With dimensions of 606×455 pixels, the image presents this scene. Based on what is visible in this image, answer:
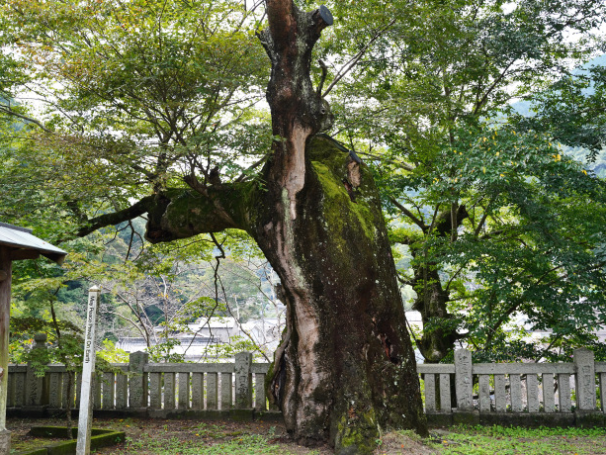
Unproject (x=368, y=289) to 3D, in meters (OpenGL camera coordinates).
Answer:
(0.87, -0.83, -7.02)

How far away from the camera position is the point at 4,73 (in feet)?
30.2

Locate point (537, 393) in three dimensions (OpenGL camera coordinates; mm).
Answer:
(3979, -2812, -8880)

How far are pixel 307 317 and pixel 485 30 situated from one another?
6706 mm

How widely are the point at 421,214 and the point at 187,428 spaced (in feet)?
24.8

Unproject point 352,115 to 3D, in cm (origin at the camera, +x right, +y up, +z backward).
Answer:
(94, 213, -997)

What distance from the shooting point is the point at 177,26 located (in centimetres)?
819

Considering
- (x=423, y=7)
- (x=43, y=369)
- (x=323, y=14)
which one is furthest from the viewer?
(x=423, y=7)

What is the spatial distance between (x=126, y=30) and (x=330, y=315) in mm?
5207

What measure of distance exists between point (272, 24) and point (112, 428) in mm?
6821

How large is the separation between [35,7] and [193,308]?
23.8ft

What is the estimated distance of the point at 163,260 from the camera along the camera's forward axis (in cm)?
1267

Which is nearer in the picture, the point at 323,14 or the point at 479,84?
the point at 323,14

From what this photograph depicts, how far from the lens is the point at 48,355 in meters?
8.17

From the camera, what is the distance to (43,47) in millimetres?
8622

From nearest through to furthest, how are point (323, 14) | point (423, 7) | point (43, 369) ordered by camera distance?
point (323, 14)
point (43, 369)
point (423, 7)

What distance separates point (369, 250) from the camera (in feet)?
23.5

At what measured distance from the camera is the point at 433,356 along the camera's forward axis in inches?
457

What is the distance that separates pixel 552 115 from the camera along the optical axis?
936 cm

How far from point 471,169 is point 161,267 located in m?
6.68

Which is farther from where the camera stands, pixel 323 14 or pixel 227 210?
pixel 227 210

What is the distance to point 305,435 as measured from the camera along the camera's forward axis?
272 inches
